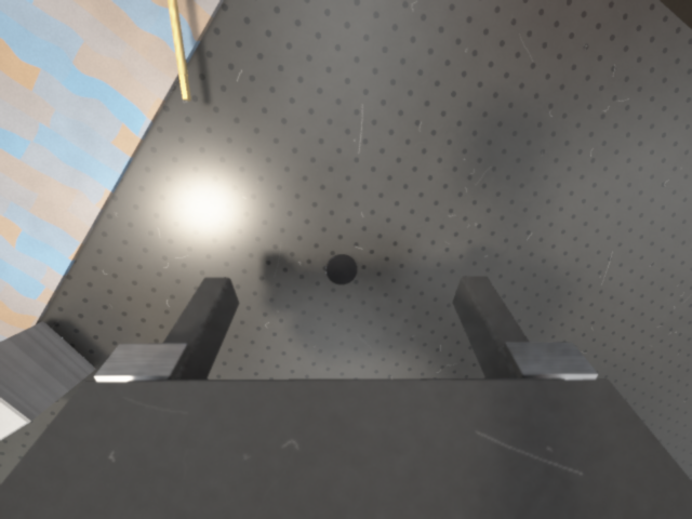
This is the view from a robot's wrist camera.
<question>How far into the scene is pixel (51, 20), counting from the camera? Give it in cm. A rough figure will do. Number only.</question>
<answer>12</answer>
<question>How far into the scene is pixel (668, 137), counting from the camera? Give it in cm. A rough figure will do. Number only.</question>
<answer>16</answer>
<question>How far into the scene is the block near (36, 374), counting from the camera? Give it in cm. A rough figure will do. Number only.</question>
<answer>14</answer>
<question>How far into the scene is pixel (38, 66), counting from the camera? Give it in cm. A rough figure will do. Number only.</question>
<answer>12</answer>
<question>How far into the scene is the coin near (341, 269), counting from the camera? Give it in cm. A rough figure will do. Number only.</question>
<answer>16</answer>
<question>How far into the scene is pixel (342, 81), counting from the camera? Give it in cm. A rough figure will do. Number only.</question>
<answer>14</answer>
